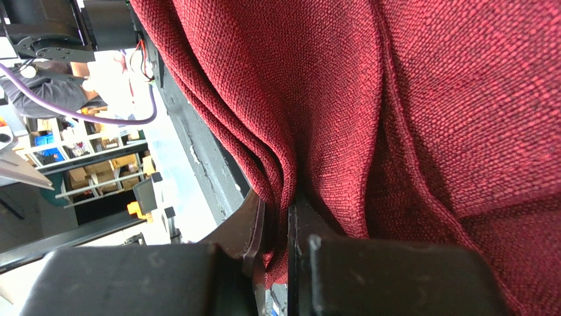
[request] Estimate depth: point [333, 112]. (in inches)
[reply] 4 in
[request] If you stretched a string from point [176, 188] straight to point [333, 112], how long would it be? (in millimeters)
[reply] 529 mm
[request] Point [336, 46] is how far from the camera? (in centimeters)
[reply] 10 cm
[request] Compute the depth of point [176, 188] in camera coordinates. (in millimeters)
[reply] 574 mm
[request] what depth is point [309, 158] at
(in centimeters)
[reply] 11 cm
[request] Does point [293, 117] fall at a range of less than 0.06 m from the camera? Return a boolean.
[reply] False
